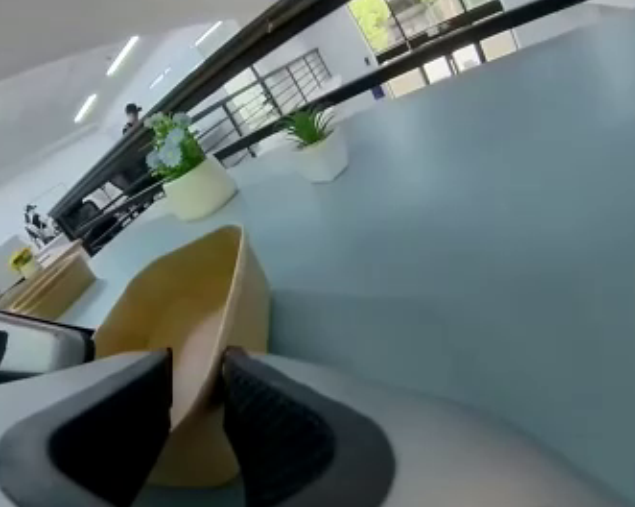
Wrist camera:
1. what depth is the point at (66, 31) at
Approx. 1.335 meters.
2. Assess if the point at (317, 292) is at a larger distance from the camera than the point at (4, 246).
No.
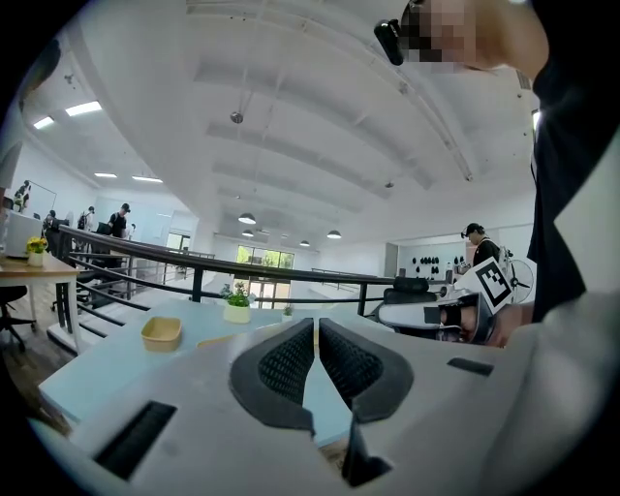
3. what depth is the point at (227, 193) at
Approx. 4.703 meters.
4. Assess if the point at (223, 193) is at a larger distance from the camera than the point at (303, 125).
Yes.
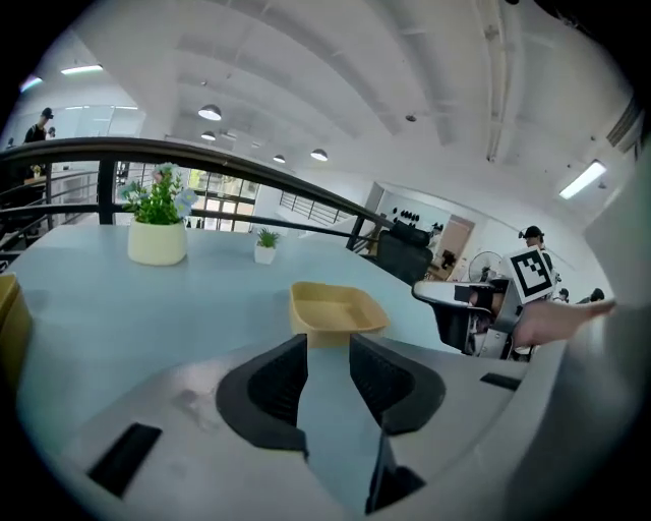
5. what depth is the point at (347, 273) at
Approx. 0.510 meters.
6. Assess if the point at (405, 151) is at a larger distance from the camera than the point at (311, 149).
No.
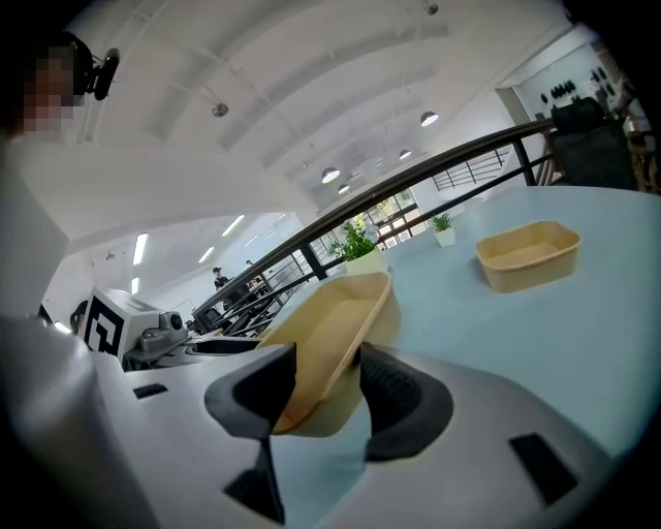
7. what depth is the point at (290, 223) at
Approx. 5.188 meters.
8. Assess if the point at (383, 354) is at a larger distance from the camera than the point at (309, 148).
No.
